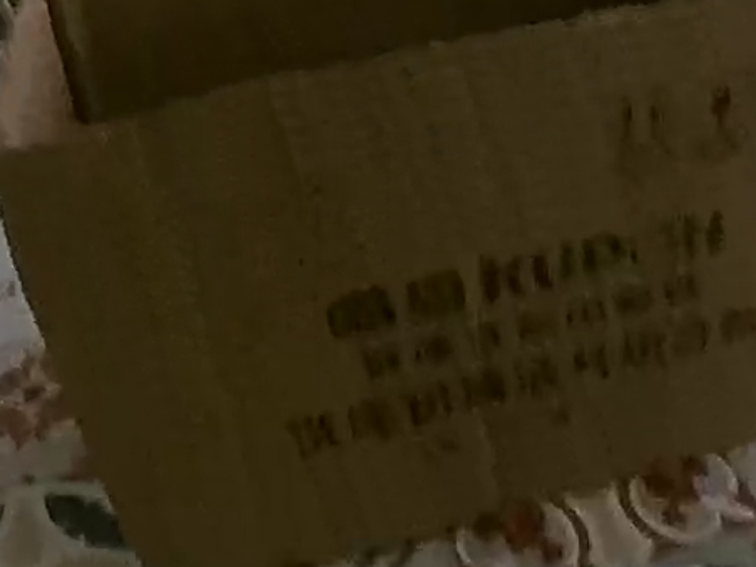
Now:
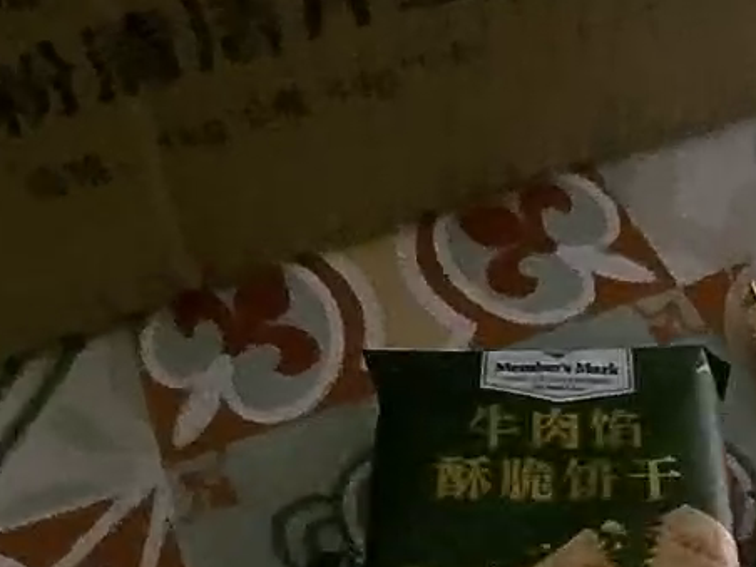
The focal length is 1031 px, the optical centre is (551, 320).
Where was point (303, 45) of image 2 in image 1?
[571, 386]
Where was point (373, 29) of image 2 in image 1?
[609, 378]
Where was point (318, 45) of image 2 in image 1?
[579, 386]
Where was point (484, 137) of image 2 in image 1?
[661, 435]
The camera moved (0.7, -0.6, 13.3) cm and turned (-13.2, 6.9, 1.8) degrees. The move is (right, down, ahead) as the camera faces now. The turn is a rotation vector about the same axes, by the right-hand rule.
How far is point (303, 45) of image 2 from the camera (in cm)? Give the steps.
Match in image 1: (571, 386)
Lens distortion: too large to triangulate
Depth ≈ 14.1 cm
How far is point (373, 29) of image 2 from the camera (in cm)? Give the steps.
Match in image 1: (609, 378)
Lens distortion: too large to triangulate
Depth ≈ 14.5 cm
